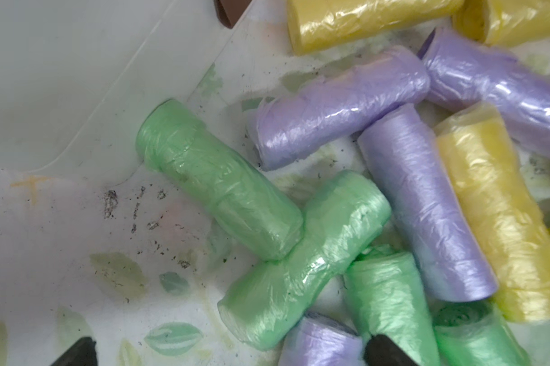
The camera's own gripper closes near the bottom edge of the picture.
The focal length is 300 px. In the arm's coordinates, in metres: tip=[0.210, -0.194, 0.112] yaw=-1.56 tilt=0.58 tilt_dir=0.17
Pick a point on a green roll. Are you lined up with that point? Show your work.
Green roll: pixel (256, 213)
Spot straight below the gripper: (254, 290)
Error right in the picture ≈ 0.002 m
Error up in the picture ≈ 0.042 m
Picture right, in the arm's axes = (cos(yaw), sin(yaw)) = (cos(-1.56), sin(-1.56)) = (0.011, -1.000)
Picture up, in the arm's axes = (-sin(yaw), cos(yaw)) = (1.000, 0.011)
Move = error right × picture right + error up × picture up = 0.002 × (0.011, -1.000) + 0.042 × (1.000, 0.011) = (0.042, -0.002) m
New position = tip + move = (0.210, -0.194) + (0.042, -0.002) = (0.252, -0.196) m
Length of the move = √(0.042² + (-0.002)²) = 0.042 m
Lined up (within 0.02 m)? 0.042 ≥ 0.02, so no
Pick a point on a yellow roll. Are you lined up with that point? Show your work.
Yellow roll: pixel (533, 296)
Spot straight below the gripper: (254, 290)
Error right in the picture ≈ 0.147 m
Error up in the picture ≈ 0.000 m
Picture right, in the arm's axes = (cos(yaw), sin(yaw)) = (cos(-1.56), sin(-1.56)) = (0.011, -1.000)
Picture up, in the arm's axes = (-sin(yaw), cos(yaw)) = (1.000, 0.011)
Move = error right × picture right + error up × picture up = 0.147 × (0.011, -1.000) + 0.000 × (1.000, 0.011) = (0.002, -0.147) m
New position = tip + move = (0.210, -0.194) + (0.002, -0.147) = (0.212, -0.341) m
Length of the move = √(0.002² + (-0.147)²) = 0.147 m
Lined up (within 0.02 m)? 0.147 ≥ 0.02, so no
